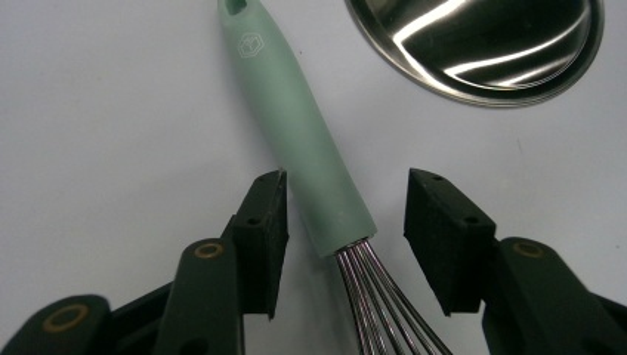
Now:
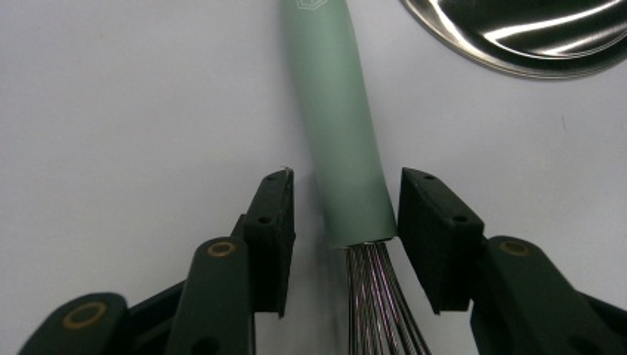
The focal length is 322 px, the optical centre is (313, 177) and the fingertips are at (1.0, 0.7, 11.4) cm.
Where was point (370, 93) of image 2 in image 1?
[329, 120]
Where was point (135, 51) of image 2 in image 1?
[128, 91]
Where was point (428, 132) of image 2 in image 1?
[394, 155]
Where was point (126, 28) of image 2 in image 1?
[120, 72]
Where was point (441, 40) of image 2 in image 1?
[406, 76]
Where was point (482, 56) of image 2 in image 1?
[443, 89]
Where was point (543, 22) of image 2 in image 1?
[494, 59]
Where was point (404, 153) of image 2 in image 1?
[370, 172]
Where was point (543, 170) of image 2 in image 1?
[504, 188]
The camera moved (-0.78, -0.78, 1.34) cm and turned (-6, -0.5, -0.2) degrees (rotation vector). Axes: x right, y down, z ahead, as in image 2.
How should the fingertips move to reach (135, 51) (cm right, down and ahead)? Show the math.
Same point in image 1: (128, 91)
Lens distortion: small
With the camera's turn undone = (128, 91) rotated by (6, 0.5, 0.2) degrees = (126, 54)
Parallax in x = 126 − 135 = -9 px, too small to triangulate
Estimated depth ≈ 12.4 cm
Right of the camera = (x − centre x) × depth ÷ focal length = (135 − 313) × 12.4 ÷ 322 = -6.9 cm
Down from the camera = (y − centre y) × depth ÷ focal length = (51 − 177) × 12.4 ÷ 322 = -4.9 cm
From the fingertips = (right, down, depth) − fingertips = (-6.9, -4.9, 12.4) − (1.0, 0.7, 11.4) = (-7.9, -5.6, 1.0) cm
Would closing now pinch that exact spot? no
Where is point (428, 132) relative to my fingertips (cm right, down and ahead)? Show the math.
Same point in image 1: (394, 155)
Lens distortion: small
With the camera's turn undone = (394, 155) rotated by (6, 0.5, 0.2) degrees = (398, 121)
Parallax in x = 398 − 428 = -30 px
Pixels from centre = 398 − 313 = 85 px
Depth = (focal length × move right − pixels from centre × move ahead) ÷ parallax = (322 × (-0.78) − 85 × 1.34) ÷ (-30) = (-251.16 − 113.9) ÷ (-30) = -365.06 ÷ (-30) = 12.2 cm
Right of the camera = (x − centre x) × depth ÷ focal length = (428 − 313) × 12.2 ÷ 322 = 4.4 cm
Down from the camera = (y − centre y) × depth ÷ focal length = (132 − 177) × 12.2 ÷ 322 = -1.7 cm
From the fingertips = (right, down, depth) − fingertips = (4.4, -1.7, 12.2) − (1.0, 0.7, 11.4) = (3.4, -2.4, 0.8) cm
Would closing now pinch that exact spot? no
